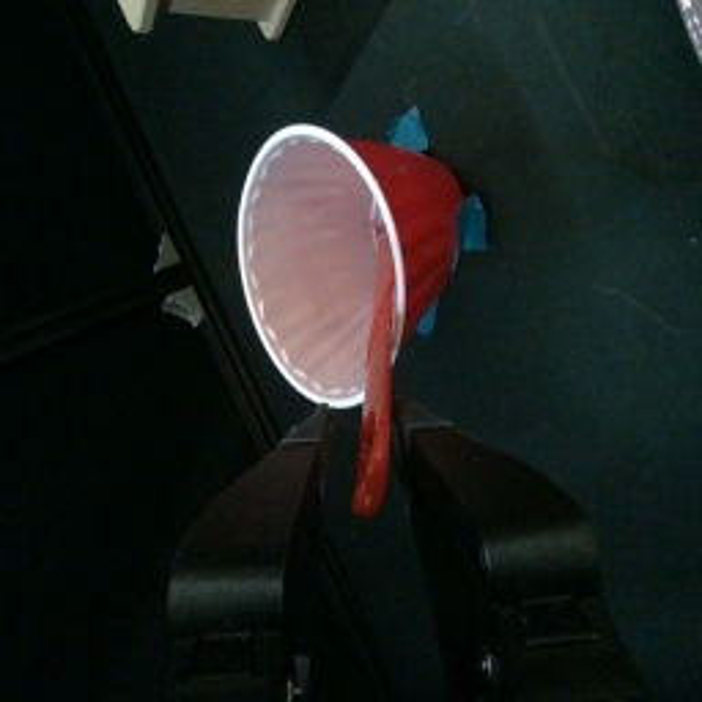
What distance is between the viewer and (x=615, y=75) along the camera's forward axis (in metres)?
0.194

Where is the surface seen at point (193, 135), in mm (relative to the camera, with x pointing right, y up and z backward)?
(-142, 148, -384)

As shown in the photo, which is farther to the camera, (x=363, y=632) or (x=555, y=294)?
(x=363, y=632)

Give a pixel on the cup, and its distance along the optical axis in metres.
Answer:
(344, 261), 0.264 metres

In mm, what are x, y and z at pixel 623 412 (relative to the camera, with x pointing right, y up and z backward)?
(148, -24, -231)

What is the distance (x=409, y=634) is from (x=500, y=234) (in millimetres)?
286

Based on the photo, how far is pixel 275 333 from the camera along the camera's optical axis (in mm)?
227

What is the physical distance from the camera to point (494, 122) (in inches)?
9.05

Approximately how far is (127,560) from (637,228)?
0.378 meters

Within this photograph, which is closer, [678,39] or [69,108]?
[678,39]

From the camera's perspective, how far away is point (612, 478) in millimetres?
244

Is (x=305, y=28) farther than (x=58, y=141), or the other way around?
(x=58, y=141)

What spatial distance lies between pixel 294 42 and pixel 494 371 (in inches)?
8.39

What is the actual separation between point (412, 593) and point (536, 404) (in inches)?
7.27

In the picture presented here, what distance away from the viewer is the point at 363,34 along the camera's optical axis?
0.260 m

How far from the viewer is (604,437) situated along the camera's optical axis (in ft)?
0.789

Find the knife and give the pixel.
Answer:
(377,385)

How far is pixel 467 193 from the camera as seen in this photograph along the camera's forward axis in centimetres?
24.9

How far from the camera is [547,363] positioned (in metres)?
0.249
